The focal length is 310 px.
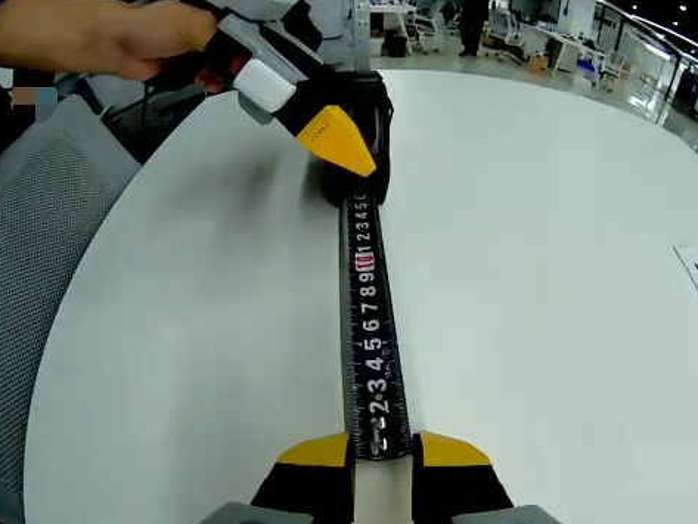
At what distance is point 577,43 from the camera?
105.94 inches

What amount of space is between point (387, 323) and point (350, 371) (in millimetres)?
27

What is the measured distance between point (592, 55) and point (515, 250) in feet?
17.07

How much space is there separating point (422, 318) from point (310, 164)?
0.570ft

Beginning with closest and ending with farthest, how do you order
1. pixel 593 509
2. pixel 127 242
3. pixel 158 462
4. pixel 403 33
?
pixel 593 509 < pixel 158 462 < pixel 127 242 < pixel 403 33

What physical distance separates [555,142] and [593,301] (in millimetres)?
228

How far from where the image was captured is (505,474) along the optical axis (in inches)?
4.07

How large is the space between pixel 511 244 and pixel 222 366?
7.65 inches

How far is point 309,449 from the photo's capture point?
0.09m

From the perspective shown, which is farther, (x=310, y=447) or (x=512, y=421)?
(x=512, y=421)

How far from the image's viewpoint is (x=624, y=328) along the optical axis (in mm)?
138

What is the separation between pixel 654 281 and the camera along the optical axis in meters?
0.16

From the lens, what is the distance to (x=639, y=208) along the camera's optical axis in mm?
211

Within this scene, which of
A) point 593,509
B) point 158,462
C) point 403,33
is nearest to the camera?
point 593,509

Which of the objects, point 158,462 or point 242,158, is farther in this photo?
point 242,158

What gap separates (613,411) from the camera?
109mm

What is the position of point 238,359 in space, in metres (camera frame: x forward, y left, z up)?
(0.154, 0.060, -0.051)

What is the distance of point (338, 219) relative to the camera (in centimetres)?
21.5

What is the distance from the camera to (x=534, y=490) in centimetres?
9.5

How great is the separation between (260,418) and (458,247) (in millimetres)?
153

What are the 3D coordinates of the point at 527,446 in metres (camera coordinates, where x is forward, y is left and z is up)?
(0.110, -0.082, -0.087)

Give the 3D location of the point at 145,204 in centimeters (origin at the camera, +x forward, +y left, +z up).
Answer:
(26.2, 20.6, 6.0)
